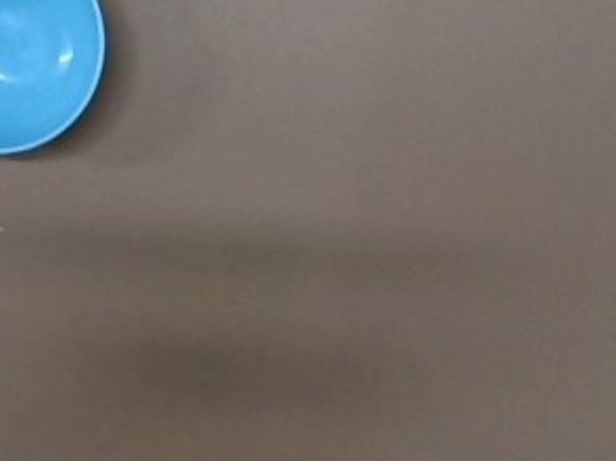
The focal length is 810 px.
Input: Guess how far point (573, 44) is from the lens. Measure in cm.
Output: The depth is 53 centimetres.
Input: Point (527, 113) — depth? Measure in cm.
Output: Looks like 54 centimetres.
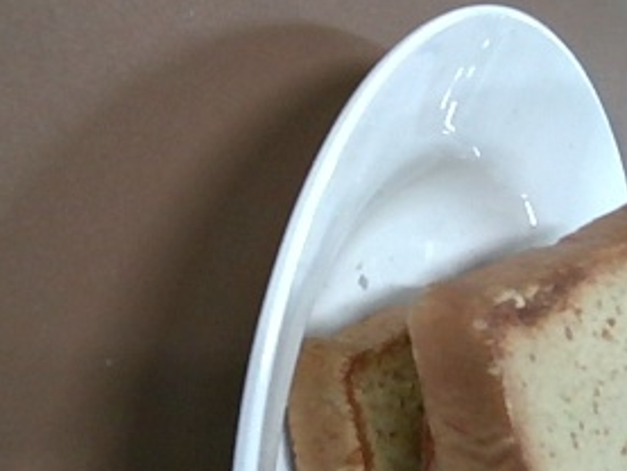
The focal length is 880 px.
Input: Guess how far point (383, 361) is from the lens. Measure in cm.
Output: The depth is 17 centimetres.
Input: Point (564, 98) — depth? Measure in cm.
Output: Looks like 23 centimetres.
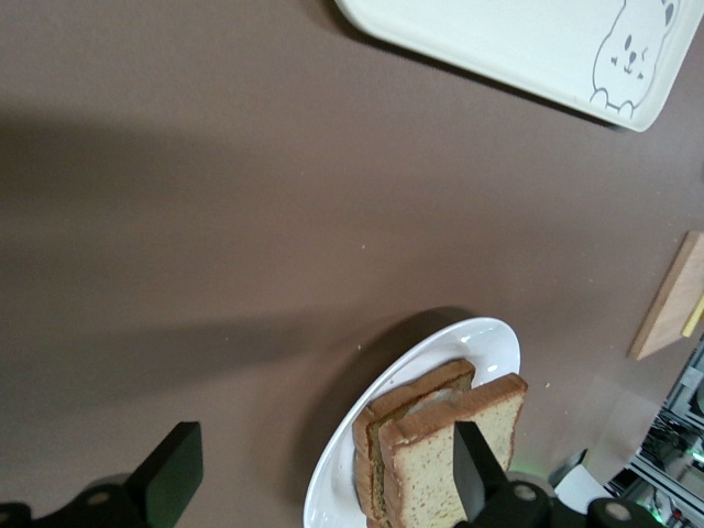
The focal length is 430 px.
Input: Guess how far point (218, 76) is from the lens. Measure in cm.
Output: The depth is 17 centimetres.
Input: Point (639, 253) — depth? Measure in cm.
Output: Looks like 56 centimetres.
